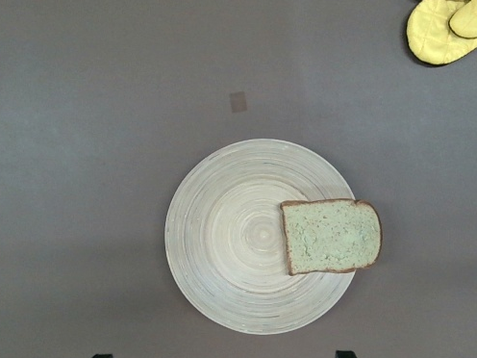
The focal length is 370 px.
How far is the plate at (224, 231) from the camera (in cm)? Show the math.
True size ≈ 29.8 cm
Edge pixels: (259, 140), (259, 333)
Size in the image = 333 - 140 = 193 px
Depth = focal length × true size / size in the image = 370 × 29.8 / 193 = 57.1 cm
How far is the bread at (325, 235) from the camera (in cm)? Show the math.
True size ≈ 14.0 cm
Edge pixels: (285, 238), (381, 233)
Size in the image = √((381 - 285)² + (238 - 233)²) = 96 px
Depth = focal length × true size / size in the image = 370 × 14.0 / 96 = 54.0 cm
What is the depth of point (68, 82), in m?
0.579
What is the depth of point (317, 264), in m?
0.564
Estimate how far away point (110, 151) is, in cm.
59.3
